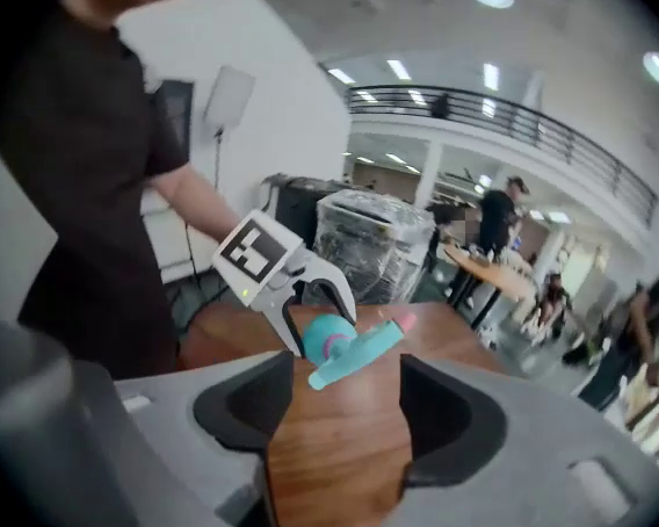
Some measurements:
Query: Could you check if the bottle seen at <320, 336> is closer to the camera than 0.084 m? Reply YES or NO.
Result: NO
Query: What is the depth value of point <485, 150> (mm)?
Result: 2095 mm
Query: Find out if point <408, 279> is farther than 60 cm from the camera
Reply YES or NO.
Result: YES
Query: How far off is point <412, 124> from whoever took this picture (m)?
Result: 2.723 m
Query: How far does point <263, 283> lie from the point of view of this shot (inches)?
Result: 6.9 in
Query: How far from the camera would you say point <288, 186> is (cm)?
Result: 117.5 cm
